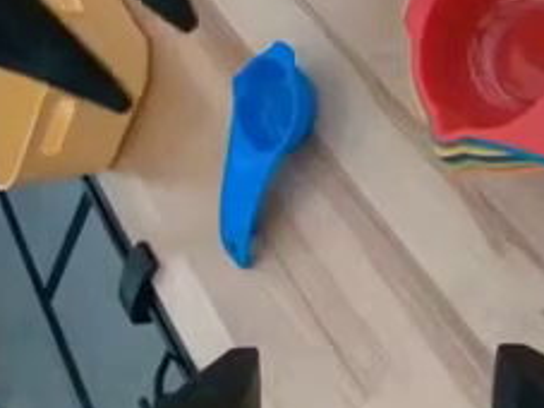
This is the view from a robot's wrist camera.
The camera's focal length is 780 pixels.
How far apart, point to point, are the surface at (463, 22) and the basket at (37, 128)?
31.8 centimeters

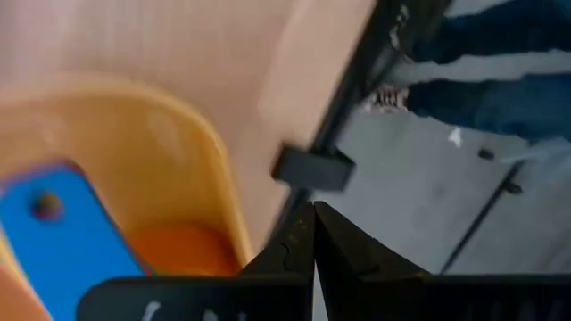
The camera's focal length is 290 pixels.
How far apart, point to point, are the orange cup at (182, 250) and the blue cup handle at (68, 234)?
8.3 centimeters

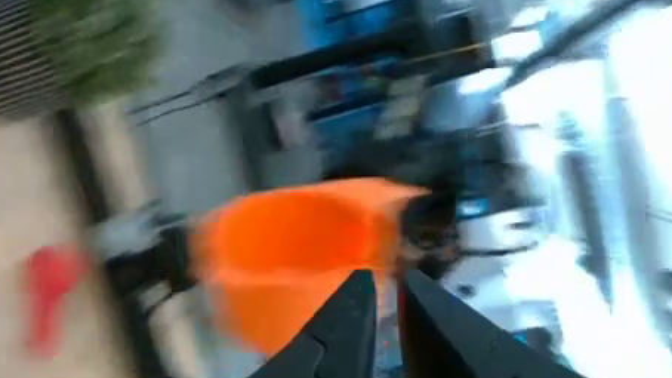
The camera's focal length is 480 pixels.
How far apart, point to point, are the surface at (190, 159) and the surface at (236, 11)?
192.9 centimeters

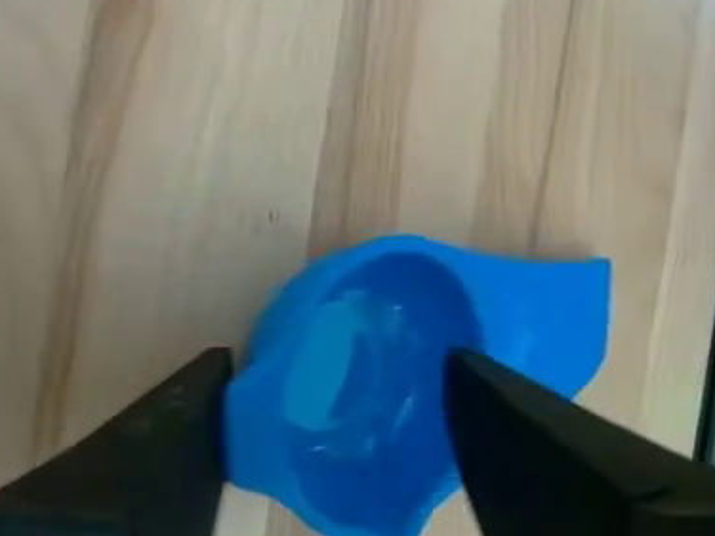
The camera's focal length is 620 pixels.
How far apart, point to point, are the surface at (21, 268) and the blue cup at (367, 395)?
6.5 centimeters

